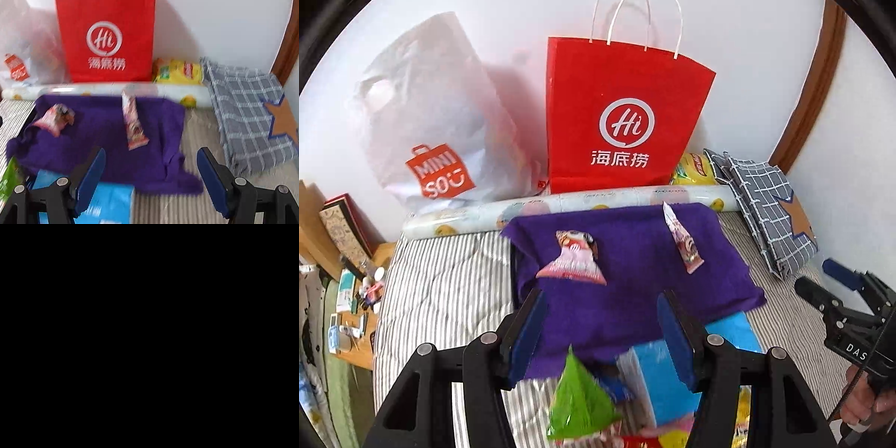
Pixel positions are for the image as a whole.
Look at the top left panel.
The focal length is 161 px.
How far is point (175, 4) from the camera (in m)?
0.36
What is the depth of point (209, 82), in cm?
40.3
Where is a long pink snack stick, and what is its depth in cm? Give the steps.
Pixel: (133, 121)
Opposite edges: (122, 92), (139, 147)
Size in pixels = √((139 - 122)² + (147 - 92)²) = 58 px
Real size ≈ 12.1 cm
Distance from the camera = focal length × real size / size in pixels = 161 × 12.1 / 58 = 33.6 cm
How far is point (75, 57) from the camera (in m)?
0.36
